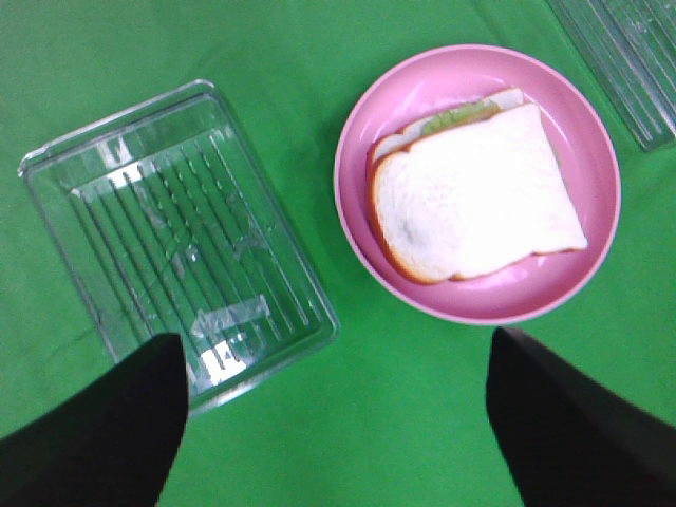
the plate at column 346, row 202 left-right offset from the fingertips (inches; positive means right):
0.5
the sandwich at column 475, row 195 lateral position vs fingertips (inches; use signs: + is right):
3.9
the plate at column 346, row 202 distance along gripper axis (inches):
10.0
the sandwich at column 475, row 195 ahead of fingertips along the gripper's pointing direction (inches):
9.4
